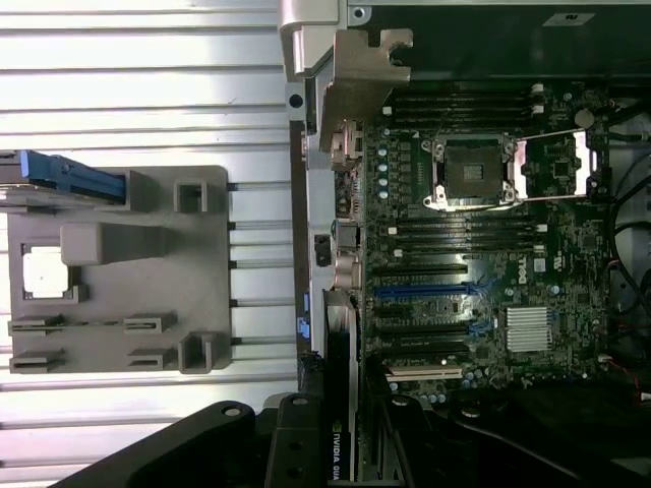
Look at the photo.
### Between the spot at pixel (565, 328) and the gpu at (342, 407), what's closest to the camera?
gpu at (342, 407)

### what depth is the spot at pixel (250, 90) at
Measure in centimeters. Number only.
40.9

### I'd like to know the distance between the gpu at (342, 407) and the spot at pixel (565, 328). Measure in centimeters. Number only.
36.1

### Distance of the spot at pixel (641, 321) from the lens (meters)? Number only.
0.400

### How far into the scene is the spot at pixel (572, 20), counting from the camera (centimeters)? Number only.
28.4

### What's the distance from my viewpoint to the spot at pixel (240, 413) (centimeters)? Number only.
9.9

